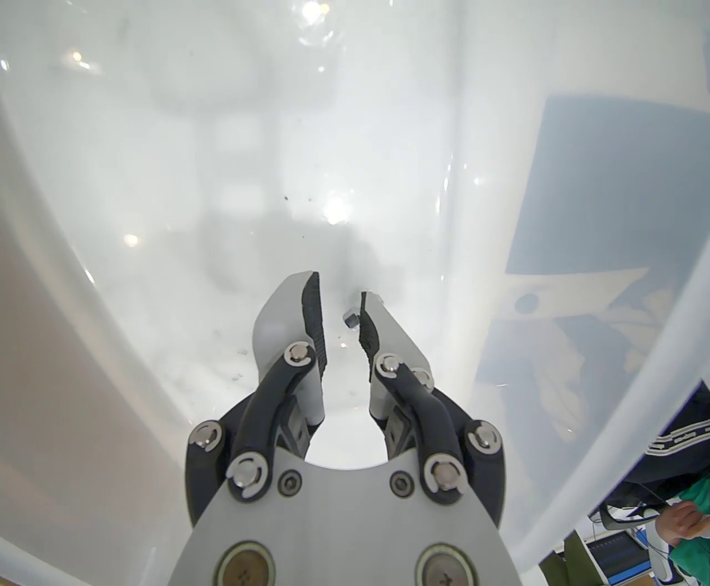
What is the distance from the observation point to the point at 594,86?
0.322 feet

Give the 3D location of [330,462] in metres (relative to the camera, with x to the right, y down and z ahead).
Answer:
(-0.012, 0.133, 0.212)

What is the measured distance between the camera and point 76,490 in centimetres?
12.1

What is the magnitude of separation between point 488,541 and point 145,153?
159 millimetres

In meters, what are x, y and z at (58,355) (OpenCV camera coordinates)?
(-0.146, 0.029, 0.125)

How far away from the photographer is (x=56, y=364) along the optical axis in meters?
0.124

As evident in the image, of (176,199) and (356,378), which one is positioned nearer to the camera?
(176,199)

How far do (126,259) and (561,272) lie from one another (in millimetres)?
222

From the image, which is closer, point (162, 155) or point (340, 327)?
point (162, 155)

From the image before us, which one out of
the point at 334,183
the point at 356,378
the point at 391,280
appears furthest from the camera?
the point at 356,378

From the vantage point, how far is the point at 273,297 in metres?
0.110

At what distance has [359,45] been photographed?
9.0 centimetres

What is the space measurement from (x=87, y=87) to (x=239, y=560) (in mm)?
153

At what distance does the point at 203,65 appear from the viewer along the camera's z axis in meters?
0.089

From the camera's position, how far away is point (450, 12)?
3.39 inches

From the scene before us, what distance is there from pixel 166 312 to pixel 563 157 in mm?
202

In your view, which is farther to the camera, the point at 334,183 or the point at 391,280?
the point at 391,280

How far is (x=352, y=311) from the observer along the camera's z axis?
14.5 cm

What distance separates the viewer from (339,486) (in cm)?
5.8

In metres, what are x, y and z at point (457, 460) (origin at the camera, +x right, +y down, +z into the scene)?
(0.027, 0.039, 0.063)

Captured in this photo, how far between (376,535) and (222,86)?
14.0 centimetres

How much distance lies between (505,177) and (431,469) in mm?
121

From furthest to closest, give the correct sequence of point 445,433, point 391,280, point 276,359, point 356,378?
point 356,378 → point 391,280 → point 276,359 → point 445,433
